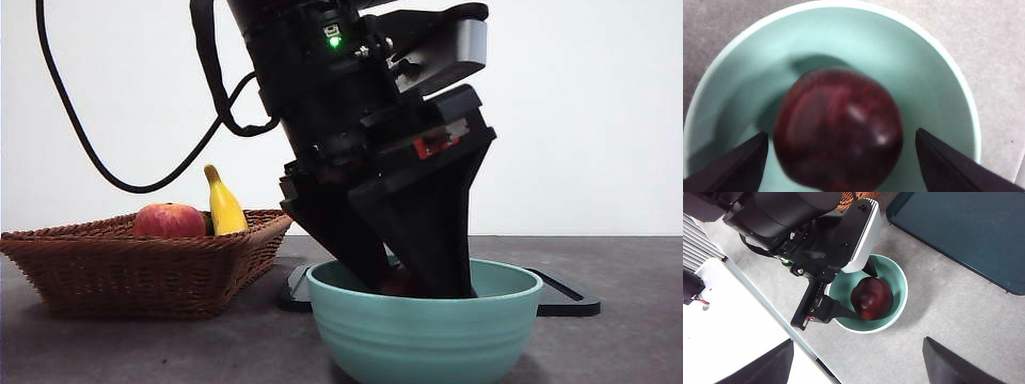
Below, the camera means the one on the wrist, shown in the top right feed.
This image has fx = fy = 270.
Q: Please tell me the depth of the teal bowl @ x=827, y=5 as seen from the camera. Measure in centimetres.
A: 11.1 centimetres, roughly.
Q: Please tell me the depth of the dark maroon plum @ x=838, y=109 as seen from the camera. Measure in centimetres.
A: 10.8 centimetres, roughly.
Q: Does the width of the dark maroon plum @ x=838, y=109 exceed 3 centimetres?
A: Yes.
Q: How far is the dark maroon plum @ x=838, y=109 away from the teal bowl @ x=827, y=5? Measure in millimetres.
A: About 43 millimetres, straight-line.
